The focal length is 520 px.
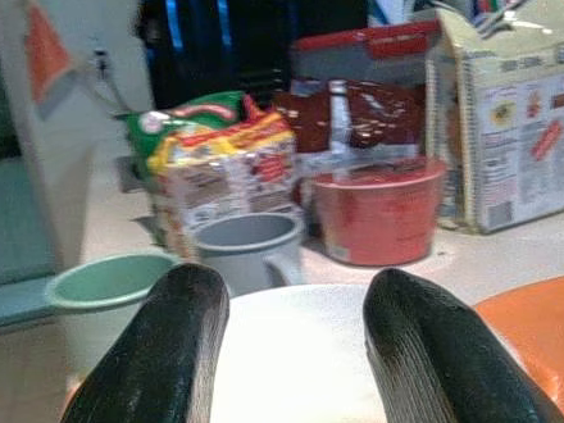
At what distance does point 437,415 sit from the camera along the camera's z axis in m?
0.067

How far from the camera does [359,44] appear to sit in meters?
0.613

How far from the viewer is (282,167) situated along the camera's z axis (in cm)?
53.8

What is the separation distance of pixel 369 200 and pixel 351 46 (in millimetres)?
236

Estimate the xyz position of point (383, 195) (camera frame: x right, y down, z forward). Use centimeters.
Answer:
(8.8, -1.3, 46.0)

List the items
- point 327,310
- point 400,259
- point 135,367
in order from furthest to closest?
point 400,259 > point 327,310 > point 135,367

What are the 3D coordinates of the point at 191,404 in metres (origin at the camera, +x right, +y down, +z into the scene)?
(-0.011, 0.024, 0.062)

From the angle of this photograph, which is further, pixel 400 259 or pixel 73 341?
pixel 400 259

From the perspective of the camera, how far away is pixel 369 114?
1.823 feet

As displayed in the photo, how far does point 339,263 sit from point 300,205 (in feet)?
0.269

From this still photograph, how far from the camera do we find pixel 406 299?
86mm

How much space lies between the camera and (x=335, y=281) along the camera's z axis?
473 mm

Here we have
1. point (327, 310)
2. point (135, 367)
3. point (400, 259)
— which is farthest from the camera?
point (400, 259)

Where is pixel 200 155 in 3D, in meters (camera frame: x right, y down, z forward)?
(-0.081, -0.055, 0.517)

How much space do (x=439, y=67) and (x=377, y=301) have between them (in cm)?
47.5

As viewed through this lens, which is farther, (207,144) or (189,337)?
(207,144)

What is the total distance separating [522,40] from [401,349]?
1.716ft

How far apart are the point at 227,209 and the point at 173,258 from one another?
7.18 inches

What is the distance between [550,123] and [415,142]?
12.7cm

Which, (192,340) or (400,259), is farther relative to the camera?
(400,259)

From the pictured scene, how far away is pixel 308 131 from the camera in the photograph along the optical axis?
0.557 m

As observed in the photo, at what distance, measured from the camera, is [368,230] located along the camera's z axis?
18.76 inches

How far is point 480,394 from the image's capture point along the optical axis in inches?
2.44
